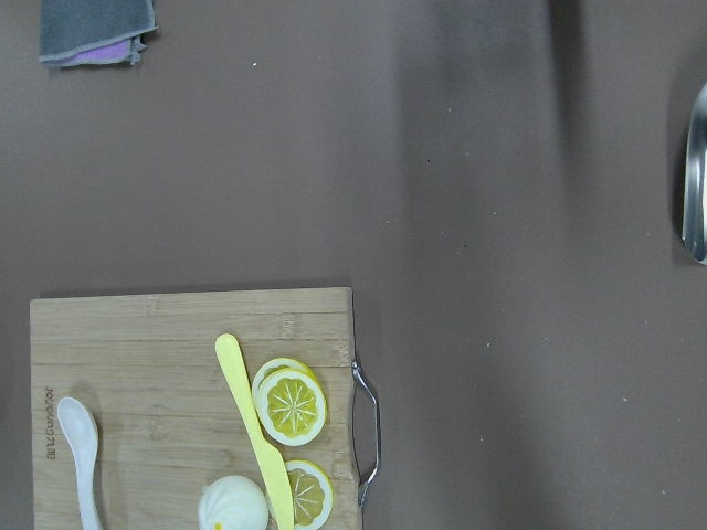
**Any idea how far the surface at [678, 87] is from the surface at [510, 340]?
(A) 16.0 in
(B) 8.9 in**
(B) 8.9 in

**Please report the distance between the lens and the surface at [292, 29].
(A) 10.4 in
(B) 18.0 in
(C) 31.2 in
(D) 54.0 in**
(B) 18.0 in

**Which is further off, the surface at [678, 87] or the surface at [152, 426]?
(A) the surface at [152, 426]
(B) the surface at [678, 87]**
(A) the surface at [152, 426]

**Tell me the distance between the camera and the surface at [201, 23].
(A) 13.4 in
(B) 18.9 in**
(B) 18.9 in

